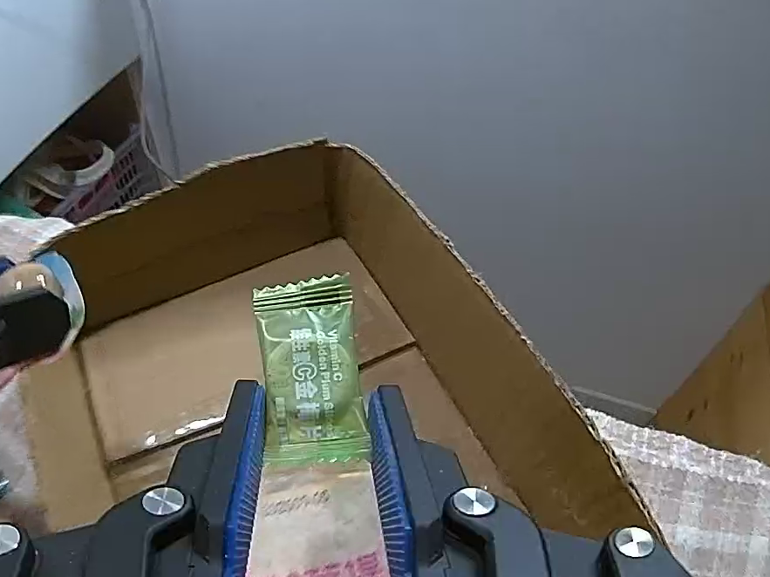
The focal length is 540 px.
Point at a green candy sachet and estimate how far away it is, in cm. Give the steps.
Location: (310, 371)
Endpoints: (302, 280), (318, 463)
Span in the image = sqrt((318 - 302)^2 + (463 - 280)^2) = 184 px
Physical span: about 4.4 cm
Depth = focal length * physical span / span in the image = 540 * 4.4 / 184 = 12.9 cm
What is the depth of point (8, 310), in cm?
12.4
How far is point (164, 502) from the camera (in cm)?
7.7
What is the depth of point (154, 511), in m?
0.07
